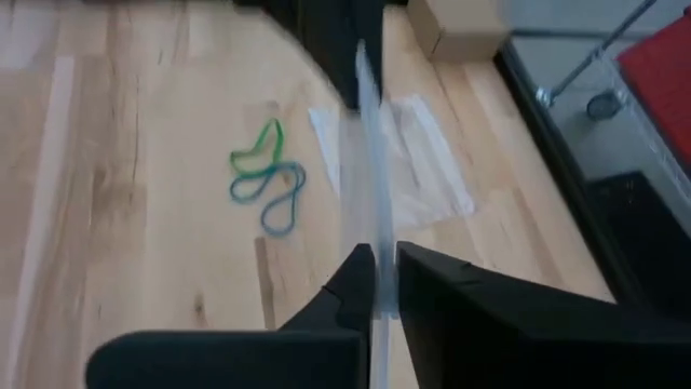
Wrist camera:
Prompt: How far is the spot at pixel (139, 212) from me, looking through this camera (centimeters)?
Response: around 31.1 centimeters

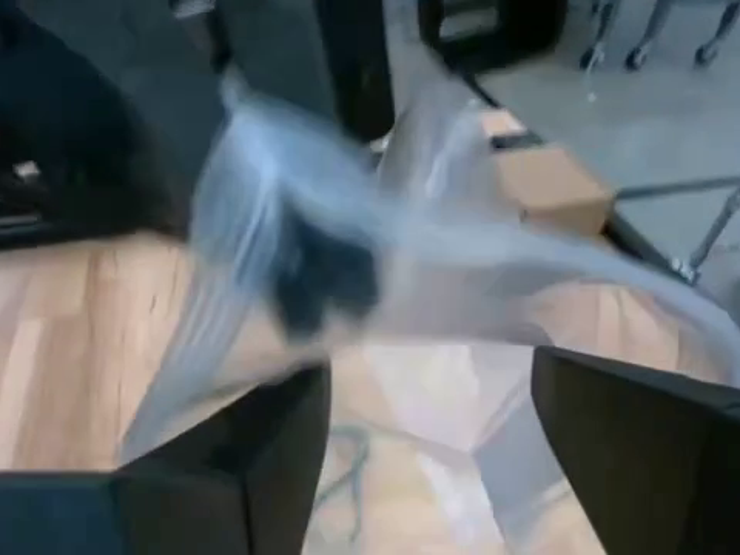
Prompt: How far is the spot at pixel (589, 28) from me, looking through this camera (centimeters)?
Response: around 321.6 centimeters

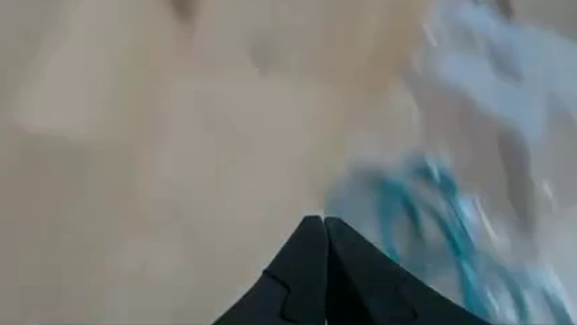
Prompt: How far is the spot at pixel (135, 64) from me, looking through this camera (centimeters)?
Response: around 16.5 centimeters

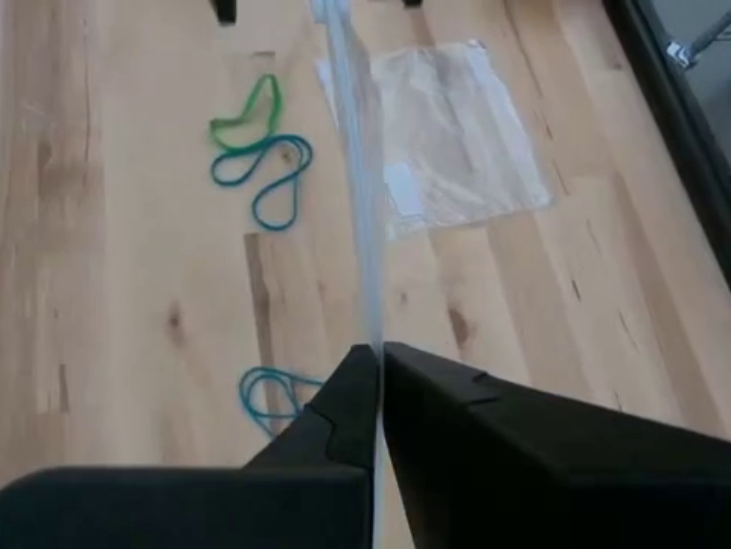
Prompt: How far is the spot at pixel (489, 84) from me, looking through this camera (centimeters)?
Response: around 42.3 centimeters

